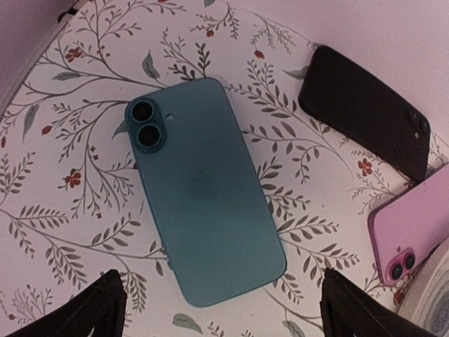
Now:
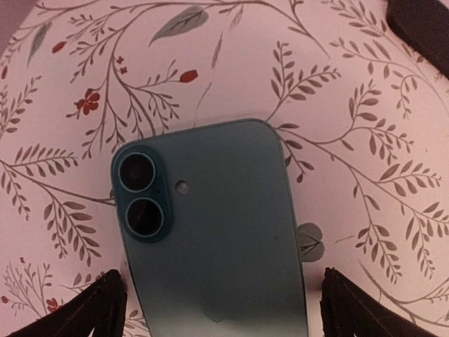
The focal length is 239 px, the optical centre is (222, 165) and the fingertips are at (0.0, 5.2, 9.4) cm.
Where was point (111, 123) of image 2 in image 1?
[90, 195]
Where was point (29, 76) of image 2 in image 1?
[26, 151]
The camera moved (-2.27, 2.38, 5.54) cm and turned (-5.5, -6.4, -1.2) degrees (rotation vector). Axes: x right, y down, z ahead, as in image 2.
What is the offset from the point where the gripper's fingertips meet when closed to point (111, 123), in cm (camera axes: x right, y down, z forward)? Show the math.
In image 1: (90, 195)
Lens distortion: too large to triangulate
Estimated depth ≈ 10.1 cm
Right of the camera ≈ -5.1 cm
Down from the camera ≈ -1.9 cm
Offset = (right, down, depth) − fingertips = (-5.1, -1.9, 10.1) − (0.0, 5.2, 9.4) = (-5.1, -7.1, 0.7) cm
Between the fingers? no
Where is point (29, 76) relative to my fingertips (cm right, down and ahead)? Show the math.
In image 1: (26, 151)
Lens distortion: too large to triangulate
Estimated depth ≈ 10.5 cm
Right of the camera ≈ -11.6 cm
Down from the camera ≈ -5.3 cm
Offset = (right, down, depth) − fingertips = (-11.6, -5.3, 10.5) − (0.0, 5.2, 9.4) = (-11.6, -10.5, 1.1) cm
Between the fingers? no
